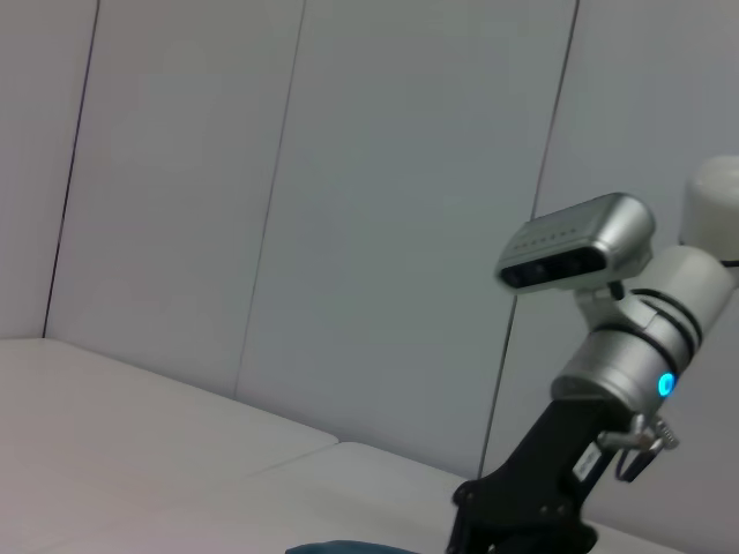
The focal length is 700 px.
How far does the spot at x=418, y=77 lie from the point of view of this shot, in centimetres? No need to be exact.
93
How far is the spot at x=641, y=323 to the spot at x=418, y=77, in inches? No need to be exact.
21
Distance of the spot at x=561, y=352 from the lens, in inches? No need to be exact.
33
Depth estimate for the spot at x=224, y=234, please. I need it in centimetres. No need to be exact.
106
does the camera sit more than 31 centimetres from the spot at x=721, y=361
Yes.
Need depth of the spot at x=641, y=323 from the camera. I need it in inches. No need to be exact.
20
